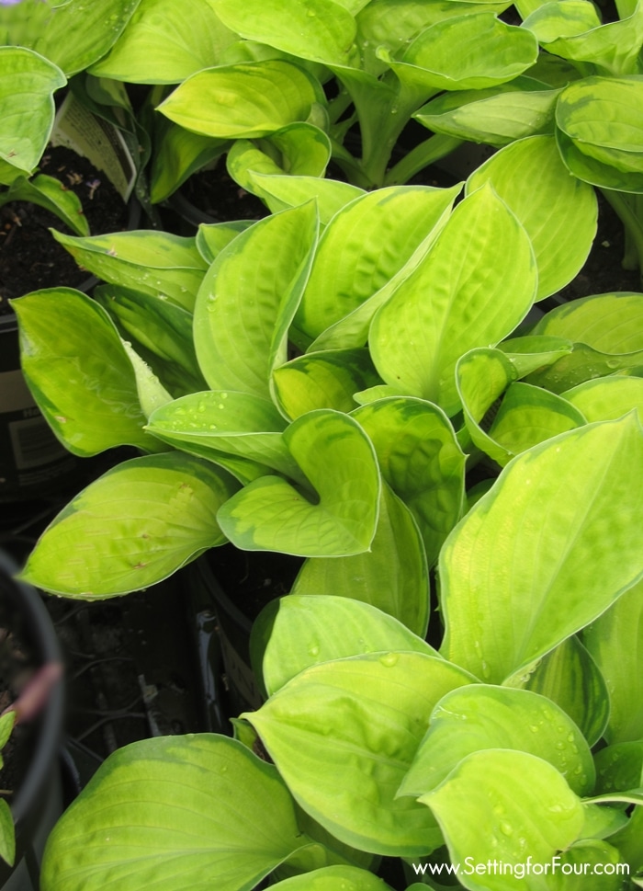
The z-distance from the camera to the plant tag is 100.4 cm.
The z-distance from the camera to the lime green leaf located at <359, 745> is 64.7 cm.
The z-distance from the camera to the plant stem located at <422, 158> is 98.3 cm.
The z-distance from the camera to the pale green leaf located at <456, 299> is 76.0 cm.
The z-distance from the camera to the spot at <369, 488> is 69.2 cm.
